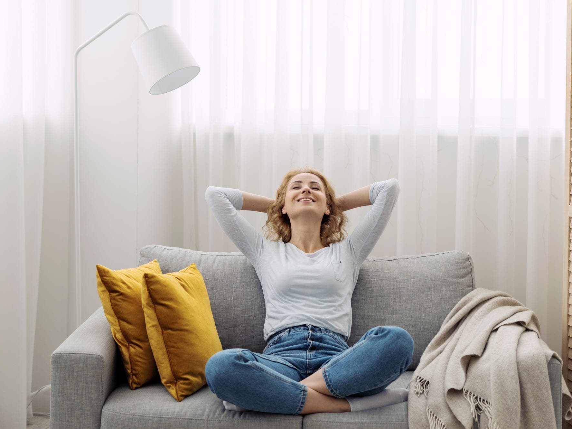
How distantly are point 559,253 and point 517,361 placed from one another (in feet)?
4.02

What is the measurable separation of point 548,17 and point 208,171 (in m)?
1.70

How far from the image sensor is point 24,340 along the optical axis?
7.06ft

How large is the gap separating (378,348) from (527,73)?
160 cm

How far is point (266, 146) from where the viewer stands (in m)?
2.48

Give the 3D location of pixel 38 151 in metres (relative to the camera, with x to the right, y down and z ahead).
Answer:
(-1.05, -0.27, 2.23)

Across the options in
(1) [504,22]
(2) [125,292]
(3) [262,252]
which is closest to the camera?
(2) [125,292]

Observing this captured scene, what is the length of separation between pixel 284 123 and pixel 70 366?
1418 mm

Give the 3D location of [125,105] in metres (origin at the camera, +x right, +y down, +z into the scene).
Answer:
(-0.72, -0.49, 2.37)

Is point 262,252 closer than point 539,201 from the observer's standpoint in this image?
Yes

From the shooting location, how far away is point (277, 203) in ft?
6.83

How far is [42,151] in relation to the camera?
88.4 inches

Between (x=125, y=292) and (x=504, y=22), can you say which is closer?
(x=125, y=292)

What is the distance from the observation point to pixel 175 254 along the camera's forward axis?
6.78 ft

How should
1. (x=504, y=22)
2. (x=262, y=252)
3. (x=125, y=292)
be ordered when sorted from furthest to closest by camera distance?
(x=504, y=22) → (x=262, y=252) → (x=125, y=292)

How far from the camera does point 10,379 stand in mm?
2160

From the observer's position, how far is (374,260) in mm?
2061

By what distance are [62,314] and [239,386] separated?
1.36 metres

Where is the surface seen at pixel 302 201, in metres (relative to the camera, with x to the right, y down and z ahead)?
(0.06, -0.05, 1.96)

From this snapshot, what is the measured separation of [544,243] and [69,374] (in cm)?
206

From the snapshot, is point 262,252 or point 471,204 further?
point 471,204

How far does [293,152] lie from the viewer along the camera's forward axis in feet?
8.16

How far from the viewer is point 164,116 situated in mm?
2527
